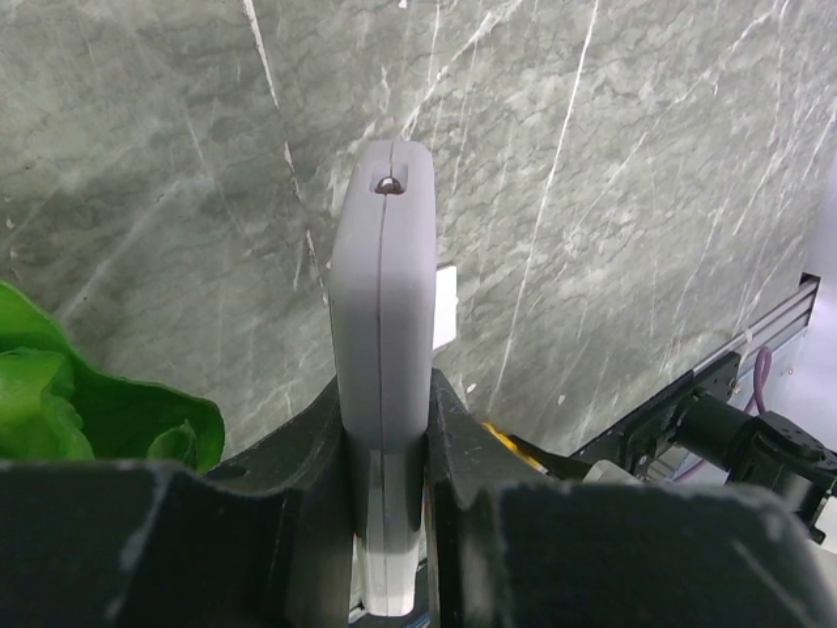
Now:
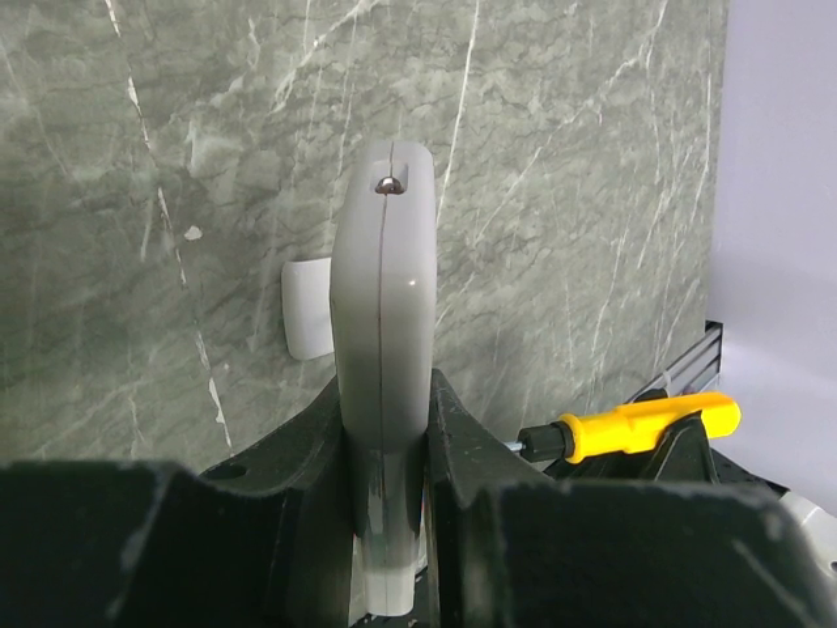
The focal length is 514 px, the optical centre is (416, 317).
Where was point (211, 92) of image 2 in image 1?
[348, 141]
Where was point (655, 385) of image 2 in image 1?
[734, 343]
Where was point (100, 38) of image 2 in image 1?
[263, 114]
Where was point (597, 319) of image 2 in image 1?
[682, 289]
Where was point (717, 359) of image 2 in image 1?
[807, 312]
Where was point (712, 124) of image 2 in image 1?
out of view
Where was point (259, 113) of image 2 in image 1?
hidden
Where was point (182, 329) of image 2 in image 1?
[323, 339]
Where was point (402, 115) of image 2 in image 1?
[513, 128]
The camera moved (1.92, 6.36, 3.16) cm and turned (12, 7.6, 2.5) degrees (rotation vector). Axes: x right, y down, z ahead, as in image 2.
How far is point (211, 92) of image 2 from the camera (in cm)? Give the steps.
Same point in image 1: (348, 141)
Lens distortion: small
Without the rotation = (348, 141) rotated by (-12, -7.6, -2.5) degrees = (276, 256)
Shift in y = 256 - 92 = 164 px
Pixels from centre = 256 - 317 = -61 px
Depth = (focal length * move down - pixels from centre * move ahead) / shift = (514 * 6.36 - (-61) * 3.16) / 164 = (3269.04 - (-192.76)) / 164 = 3461.8 / 164 = 21.1 cm
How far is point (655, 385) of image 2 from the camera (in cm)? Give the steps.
Same point in image 1: (734, 343)
Lens distortion: small
Without the rotation = (734, 343) rotated by (-12, -7.6, -2.5) degrees = (657, 436)
Shift in y = 436 - 385 = 51 px
Pixels from centre = 436 - 317 = 119 px
Depth = (focal length * move down - pixels from centre * move ahead) / shift = (514 * 6.36 - 119 * 3.16) / 51 = (3269.04 - 376.04) / 51 = 2893 / 51 = 56.7 cm
